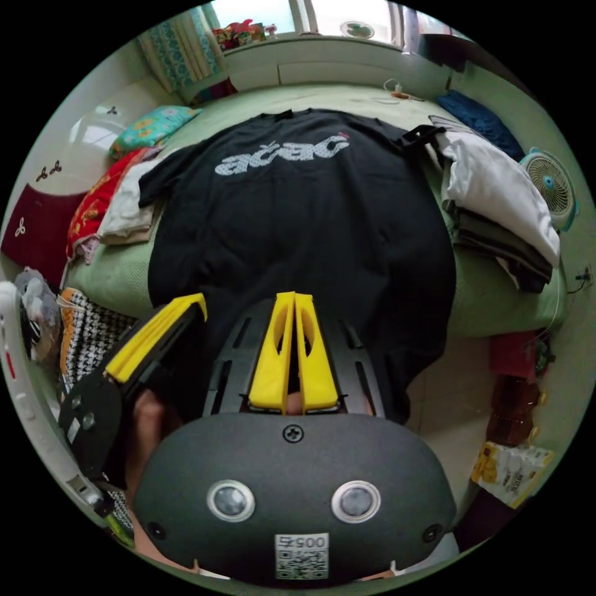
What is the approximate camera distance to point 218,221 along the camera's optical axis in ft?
0.822

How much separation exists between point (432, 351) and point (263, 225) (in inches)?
11.53

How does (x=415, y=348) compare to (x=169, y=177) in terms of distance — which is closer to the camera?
(x=415, y=348)

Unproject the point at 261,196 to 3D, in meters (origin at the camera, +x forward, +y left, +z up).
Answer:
(0.252, 0.064, 0.173)

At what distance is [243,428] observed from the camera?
4.5 centimetres

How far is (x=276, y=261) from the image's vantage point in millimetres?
220

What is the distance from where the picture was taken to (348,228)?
20.4cm

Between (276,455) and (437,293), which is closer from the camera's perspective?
(276,455)

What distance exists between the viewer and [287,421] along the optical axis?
0.048 m

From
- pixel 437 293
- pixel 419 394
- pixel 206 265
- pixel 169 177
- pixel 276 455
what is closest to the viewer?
pixel 276 455

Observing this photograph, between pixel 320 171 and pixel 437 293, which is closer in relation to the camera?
pixel 437 293

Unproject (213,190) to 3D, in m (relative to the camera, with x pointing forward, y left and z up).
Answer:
(0.271, 0.169, 0.213)

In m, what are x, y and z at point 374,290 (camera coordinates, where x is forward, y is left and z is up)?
(0.162, -0.072, 0.011)

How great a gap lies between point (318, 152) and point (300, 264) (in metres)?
0.254

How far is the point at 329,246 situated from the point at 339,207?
0.067 meters

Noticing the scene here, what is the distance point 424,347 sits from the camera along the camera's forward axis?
0.186 meters

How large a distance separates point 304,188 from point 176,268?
252 millimetres

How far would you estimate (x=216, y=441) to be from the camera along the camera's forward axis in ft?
0.131

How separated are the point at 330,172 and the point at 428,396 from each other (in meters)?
0.793

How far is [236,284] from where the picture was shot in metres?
0.226

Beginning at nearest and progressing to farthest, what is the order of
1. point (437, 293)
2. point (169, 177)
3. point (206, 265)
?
point (437, 293), point (206, 265), point (169, 177)

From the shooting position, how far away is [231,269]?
0.231 metres

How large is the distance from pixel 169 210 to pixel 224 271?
0.234 meters
